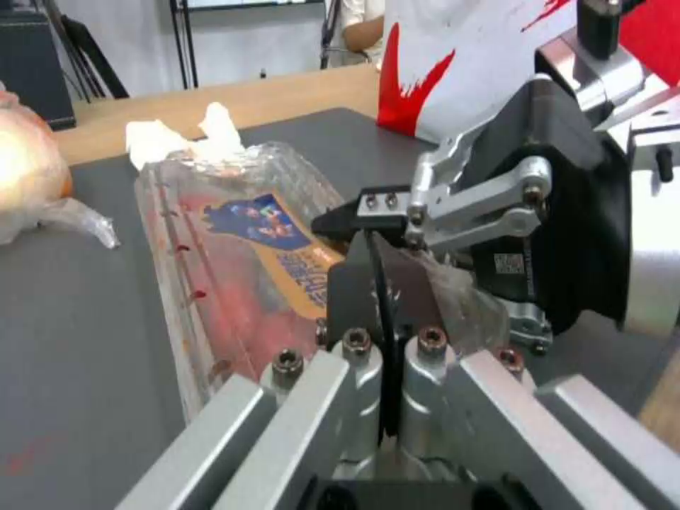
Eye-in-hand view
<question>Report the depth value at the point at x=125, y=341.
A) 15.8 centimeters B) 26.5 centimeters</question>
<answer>A)</answer>
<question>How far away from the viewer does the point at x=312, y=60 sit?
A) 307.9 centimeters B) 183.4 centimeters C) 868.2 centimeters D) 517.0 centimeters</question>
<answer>A)</answer>
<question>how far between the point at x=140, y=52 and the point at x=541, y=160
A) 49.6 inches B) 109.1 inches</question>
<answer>B)</answer>
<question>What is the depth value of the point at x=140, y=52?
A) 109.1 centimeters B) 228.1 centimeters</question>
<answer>B)</answer>
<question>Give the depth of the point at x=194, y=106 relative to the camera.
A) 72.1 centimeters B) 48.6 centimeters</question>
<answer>B)</answer>
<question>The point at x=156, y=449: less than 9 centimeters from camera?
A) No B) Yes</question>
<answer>A)</answer>
